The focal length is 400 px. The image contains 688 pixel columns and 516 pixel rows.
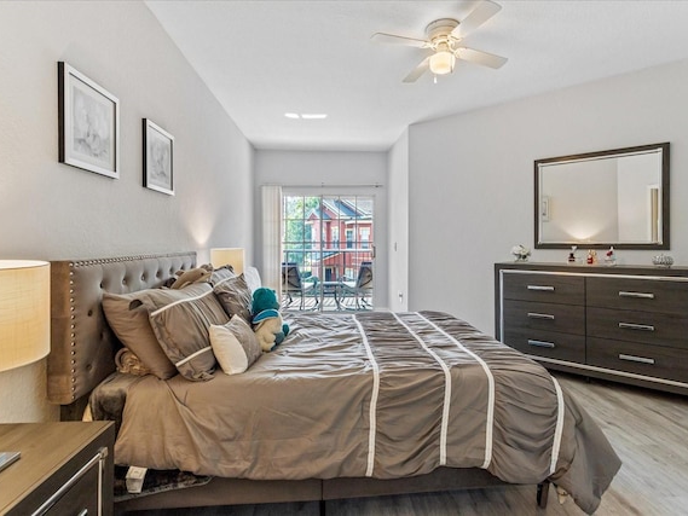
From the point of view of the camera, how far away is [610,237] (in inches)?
137

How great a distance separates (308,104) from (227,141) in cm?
99

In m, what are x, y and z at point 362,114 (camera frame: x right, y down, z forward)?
(0.20, -1.58, 4.34)

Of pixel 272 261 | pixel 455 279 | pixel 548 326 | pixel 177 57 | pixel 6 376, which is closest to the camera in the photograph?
pixel 6 376

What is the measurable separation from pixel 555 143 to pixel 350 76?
2.08 m

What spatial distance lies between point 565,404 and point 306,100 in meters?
3.40

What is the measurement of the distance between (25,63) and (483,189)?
3.87 metres

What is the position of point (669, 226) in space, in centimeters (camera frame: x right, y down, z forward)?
(263, -25, 315)

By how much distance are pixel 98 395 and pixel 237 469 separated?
608 mm

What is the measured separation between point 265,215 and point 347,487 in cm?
472

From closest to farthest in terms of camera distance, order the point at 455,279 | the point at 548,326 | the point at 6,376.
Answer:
the point at 6,376 < the point at 548,326 < the point at 455,279

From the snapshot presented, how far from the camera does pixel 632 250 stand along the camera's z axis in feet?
11.0

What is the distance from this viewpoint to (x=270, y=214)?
19.5 ft

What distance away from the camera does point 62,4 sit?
1.63 m

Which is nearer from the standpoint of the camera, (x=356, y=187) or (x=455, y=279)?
(x=455, y=279)

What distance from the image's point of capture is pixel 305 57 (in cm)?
300

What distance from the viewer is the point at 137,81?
7.37 feet

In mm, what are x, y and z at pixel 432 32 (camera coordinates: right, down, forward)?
(575, -1472, 2566)

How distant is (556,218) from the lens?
12.4ft

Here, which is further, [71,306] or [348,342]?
[348,342]

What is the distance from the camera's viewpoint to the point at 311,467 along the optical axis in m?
1.54

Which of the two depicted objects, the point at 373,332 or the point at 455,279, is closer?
the point at 373,332

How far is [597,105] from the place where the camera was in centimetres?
351
